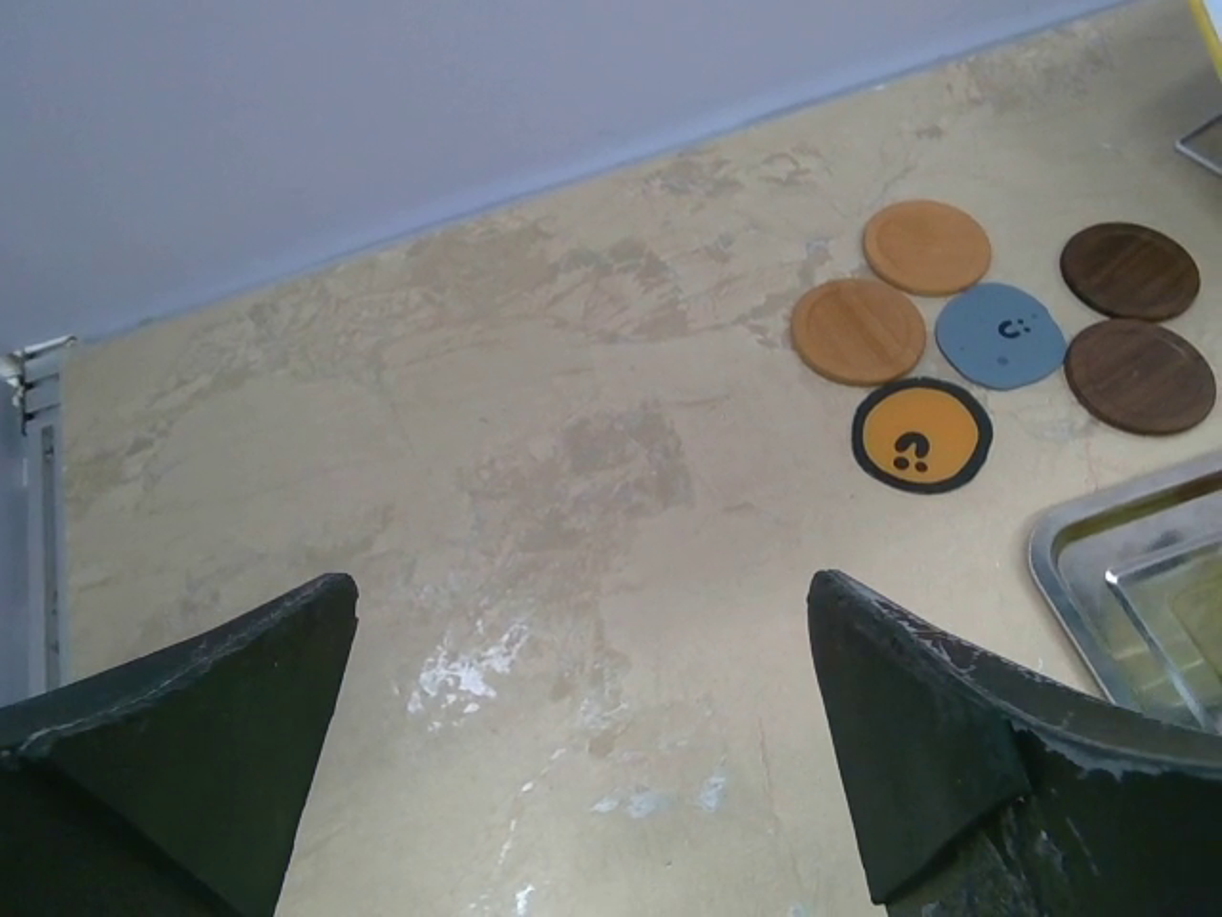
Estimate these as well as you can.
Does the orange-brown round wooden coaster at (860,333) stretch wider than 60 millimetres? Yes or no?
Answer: Yes.
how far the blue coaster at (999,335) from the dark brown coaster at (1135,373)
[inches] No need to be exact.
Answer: Looks like 3 inches.
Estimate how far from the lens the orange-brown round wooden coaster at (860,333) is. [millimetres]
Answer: 508 millimetres.
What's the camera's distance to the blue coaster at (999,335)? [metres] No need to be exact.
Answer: It's roughly 0.50 metres from the lens.
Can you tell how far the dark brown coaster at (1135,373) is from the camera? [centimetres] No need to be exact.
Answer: 48 centimetres or so.
